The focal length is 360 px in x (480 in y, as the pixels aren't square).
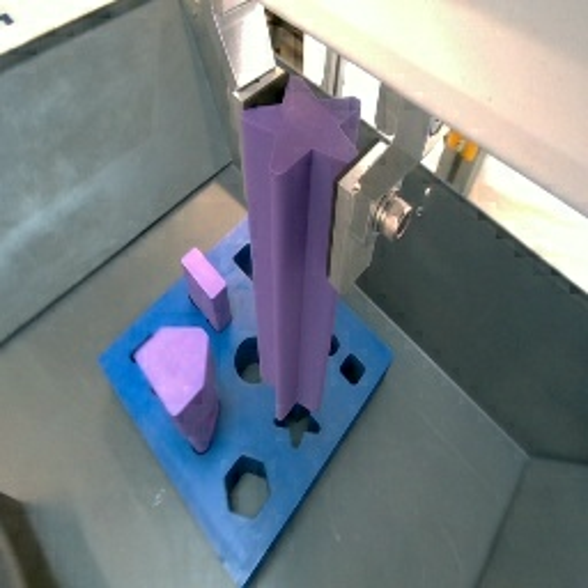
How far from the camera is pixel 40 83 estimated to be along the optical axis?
1.475 feet

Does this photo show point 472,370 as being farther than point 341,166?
Yes

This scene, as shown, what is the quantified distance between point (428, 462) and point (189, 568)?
0.262 meters

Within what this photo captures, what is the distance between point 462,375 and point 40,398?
0.496m

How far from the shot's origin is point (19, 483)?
37.2cm

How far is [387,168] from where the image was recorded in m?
0.106

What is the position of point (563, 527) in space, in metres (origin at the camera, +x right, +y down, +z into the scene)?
(0.258, 0.163, 0.332)

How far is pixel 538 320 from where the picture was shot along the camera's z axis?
0.343m

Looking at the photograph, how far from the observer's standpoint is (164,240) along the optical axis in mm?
517

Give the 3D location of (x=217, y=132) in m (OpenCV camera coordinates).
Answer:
(-0.112, -0.194, 0.572)

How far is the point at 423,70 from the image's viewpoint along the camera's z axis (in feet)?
0.233

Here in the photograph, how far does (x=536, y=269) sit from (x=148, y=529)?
420 mm

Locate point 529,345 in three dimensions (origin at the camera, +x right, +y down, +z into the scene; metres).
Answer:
(0.244, 0.039, 0.358)

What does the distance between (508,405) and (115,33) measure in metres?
0.611

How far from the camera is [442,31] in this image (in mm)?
67

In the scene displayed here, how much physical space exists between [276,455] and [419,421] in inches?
6.96

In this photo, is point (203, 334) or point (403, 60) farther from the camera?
point (203, 334)

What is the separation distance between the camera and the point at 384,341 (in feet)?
1.500

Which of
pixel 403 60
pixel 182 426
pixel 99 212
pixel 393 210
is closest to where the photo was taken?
pixel 403 60

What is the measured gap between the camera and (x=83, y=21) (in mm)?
470

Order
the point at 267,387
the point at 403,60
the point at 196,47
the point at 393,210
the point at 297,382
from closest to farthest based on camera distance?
the point at 403,60
the point at 393,210
the point at 297,382
the point at 267,387
the point at 196,47

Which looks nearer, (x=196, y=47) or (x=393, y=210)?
(x=393, y=210)

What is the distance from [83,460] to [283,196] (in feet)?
1.246
